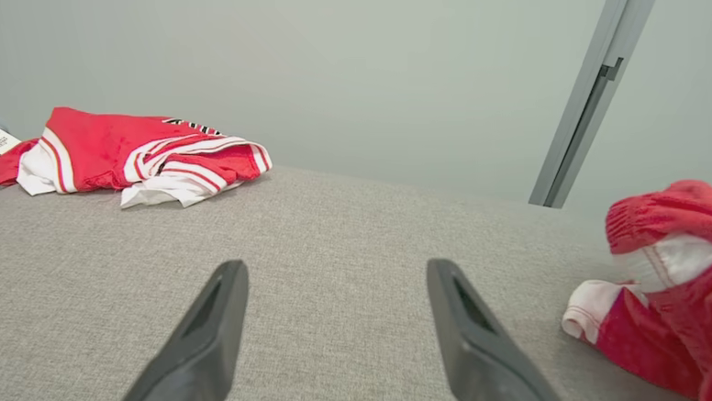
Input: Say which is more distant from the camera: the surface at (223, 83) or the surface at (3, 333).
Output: the surface at (223, 83)
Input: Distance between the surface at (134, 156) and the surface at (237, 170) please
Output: 0.095 m
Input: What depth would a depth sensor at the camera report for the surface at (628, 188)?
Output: 0.794 m
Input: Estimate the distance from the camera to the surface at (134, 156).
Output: 0.412 m
